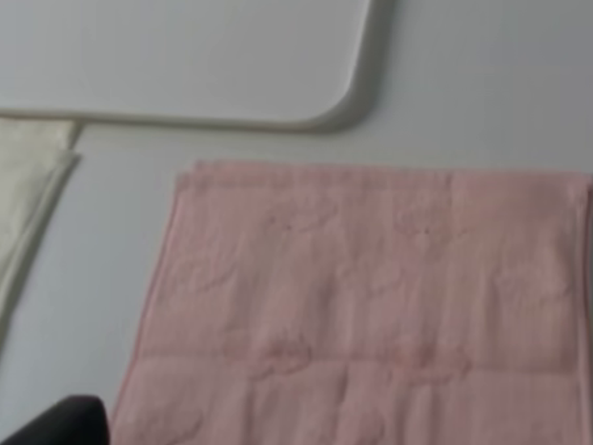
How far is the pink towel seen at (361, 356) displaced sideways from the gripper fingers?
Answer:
19 millimetres to the left, more or less.
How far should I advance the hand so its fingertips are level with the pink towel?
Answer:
Something like 248 millimetres.
